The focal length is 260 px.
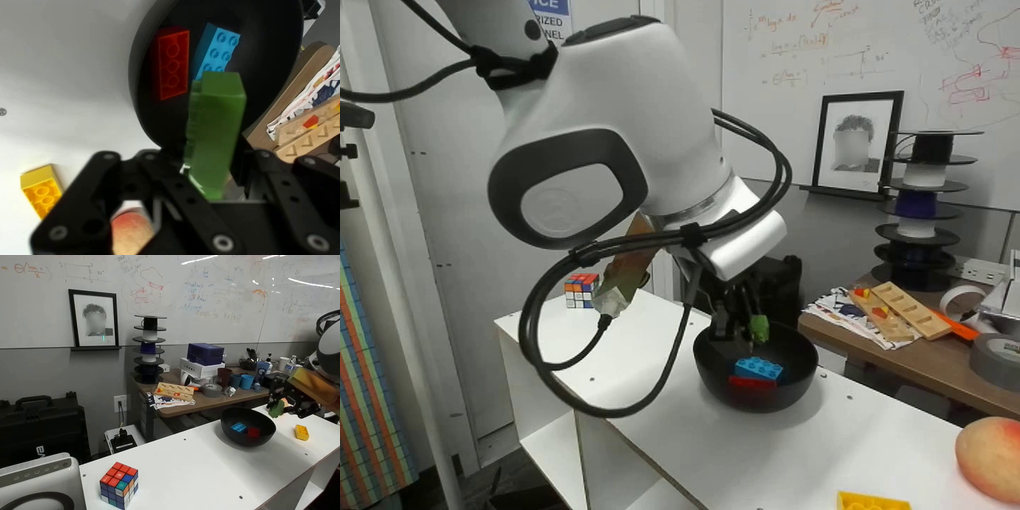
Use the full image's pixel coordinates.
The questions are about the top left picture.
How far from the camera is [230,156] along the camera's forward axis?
145 mm

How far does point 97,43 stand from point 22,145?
0.385 feet

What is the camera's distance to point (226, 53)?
0.806 ft

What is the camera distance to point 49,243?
0.235 ft

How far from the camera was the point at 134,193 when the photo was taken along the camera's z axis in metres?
0.114

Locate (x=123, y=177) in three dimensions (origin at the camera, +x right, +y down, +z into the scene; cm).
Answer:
(-2.0, 2.1, 10.8)

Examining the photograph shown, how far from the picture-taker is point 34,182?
24.6 centimetres

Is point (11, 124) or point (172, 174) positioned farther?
point (11, 124)

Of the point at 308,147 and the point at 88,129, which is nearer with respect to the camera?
the point at 88,129

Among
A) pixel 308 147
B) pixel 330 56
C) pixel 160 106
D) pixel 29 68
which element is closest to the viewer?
pixel 29 68

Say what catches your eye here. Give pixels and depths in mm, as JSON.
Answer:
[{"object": "bowl", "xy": [264, 56], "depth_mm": 263}, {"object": "red block", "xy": [173, 65], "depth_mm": 238}]

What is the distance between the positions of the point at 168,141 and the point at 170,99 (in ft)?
0.153

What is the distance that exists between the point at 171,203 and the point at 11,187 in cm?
23.1

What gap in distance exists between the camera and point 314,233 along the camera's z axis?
0.238 feet

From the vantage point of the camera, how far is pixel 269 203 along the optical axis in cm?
9.6

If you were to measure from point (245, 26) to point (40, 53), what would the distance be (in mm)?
187

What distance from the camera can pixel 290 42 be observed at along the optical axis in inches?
9.47

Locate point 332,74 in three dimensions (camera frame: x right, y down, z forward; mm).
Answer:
(307, -101, 512)
